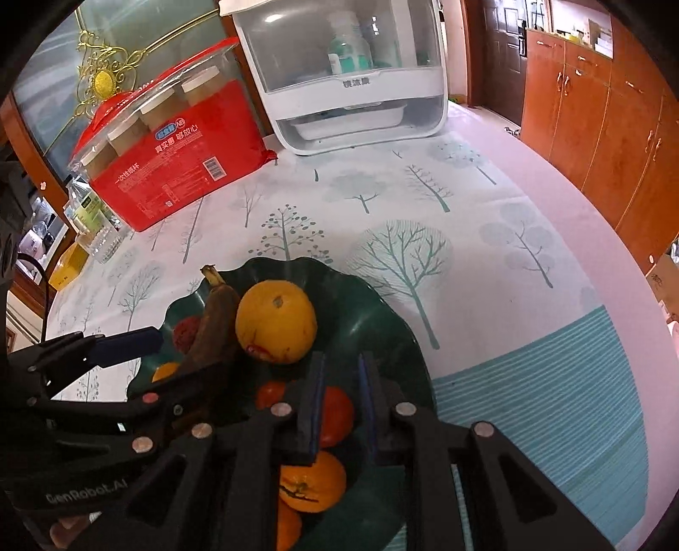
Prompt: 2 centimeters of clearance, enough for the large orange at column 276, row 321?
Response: No

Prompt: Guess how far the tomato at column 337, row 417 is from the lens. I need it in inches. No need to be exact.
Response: 5 inches

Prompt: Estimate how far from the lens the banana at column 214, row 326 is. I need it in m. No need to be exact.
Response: 0.17 meters

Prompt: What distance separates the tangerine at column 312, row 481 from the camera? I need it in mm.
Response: 102 millimeters

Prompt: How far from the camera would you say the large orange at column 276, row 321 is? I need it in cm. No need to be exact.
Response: 14 centimeters

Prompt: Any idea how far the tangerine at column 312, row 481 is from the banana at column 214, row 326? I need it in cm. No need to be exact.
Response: 12 centimeters

